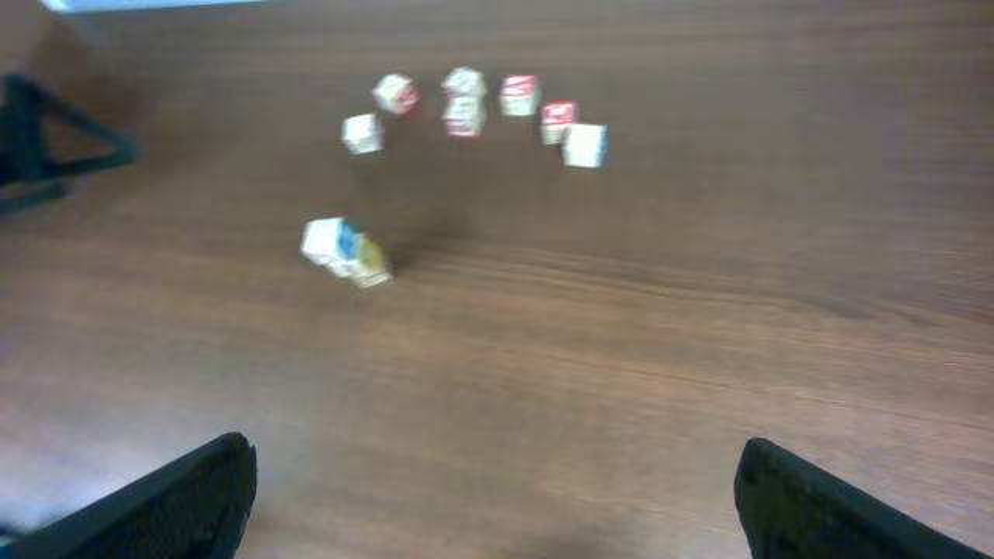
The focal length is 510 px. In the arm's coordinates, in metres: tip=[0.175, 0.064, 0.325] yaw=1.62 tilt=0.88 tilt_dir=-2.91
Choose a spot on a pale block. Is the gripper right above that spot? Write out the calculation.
Pale block: at (584, 148)
Where the gripper would land: (584, 499)
Error right in the picture ≈ 0.024 m
Error up in the picture ≈ 0.319 m
Picture right, in the arm's axes = (cos(yaw), sin(yaw)) = (cos(1.62), sin(1.62)) = (-0.049, 0.999)
Picture up, in the arm's axes = (-sin(yaw), cos(yaw)) = (-0.999, -0.049)
Move = error right × picture right + error up × picture up = 0.024 × (-0.049, 0.999) + 0.319 × (-0.999, -0.049) = (-0.320, 0.008) m
New position = tip + move = (0.175, 0.064) + (-0.320, 0.008) = (-0.145, 0.072) m
Distance to move = √((-0.320)² + 0.008²) = 0.320 m
Lined up (within 0.02 m)? 0.320 ≥ 0.02, so no
